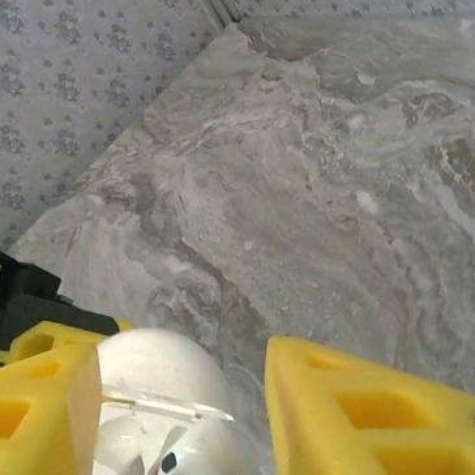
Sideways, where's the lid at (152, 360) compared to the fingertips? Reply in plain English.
That's 0.7 cm to the left.
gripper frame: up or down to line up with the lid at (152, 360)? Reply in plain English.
You'd move down.
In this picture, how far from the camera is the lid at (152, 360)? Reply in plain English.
It's roughly 12.1 cm from the lens.
